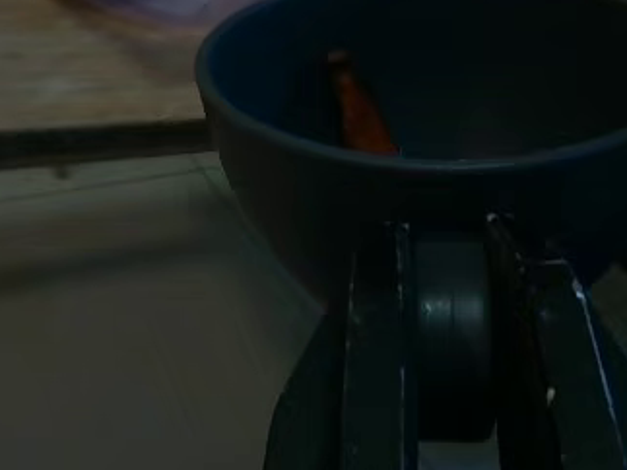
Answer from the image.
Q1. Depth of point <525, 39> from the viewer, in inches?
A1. approx. 6.6 inches

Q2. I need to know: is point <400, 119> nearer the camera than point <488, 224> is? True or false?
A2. false

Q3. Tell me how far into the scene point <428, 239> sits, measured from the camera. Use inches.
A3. approx. 4.0 inches

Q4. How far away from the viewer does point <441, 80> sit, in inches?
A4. approx. 7.0 inches

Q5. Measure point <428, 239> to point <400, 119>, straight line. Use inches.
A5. approx. 3.4 inches

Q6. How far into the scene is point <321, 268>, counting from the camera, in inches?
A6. approx. 4.8 inches

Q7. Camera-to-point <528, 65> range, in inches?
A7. approx. 6.7 inches

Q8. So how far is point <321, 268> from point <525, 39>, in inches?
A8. approx. 3.1 inches

